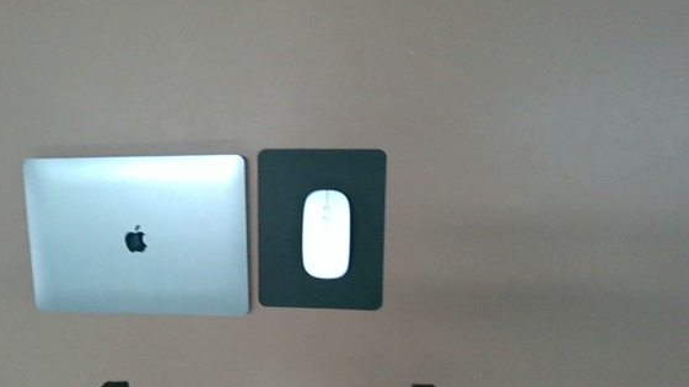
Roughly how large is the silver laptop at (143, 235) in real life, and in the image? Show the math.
Real size ~ 30.5 cm
Opposite edges: (29, 238), (246, 234)
Size in pixels = sqrt((246 - 29)**2 + (238 - 234)**2) = 217 px
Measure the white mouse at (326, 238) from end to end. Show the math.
Real size ~ 11.3 cm
Opposite edges: (326, 189), (326, 278)
Size in pixels = 278 - 189 = 89 px
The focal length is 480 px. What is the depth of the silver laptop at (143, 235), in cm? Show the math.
Distance from the camera = focal length * real size / size in pixels = 480 * 30.5 / 217 = 67.5 cm
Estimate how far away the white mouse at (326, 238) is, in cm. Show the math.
Distance from the camera = focal length * real size / size in pixels = 480 * 11.3 / 89 = 60.9 cm
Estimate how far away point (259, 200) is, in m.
0.62
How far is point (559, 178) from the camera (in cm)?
58.3
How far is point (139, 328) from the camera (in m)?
0.66
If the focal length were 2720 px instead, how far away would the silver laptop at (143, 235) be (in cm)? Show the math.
Distance from the camera = focal length * real size / size in pixels = 2720 * 30.5 / 217 = 382.3 cm
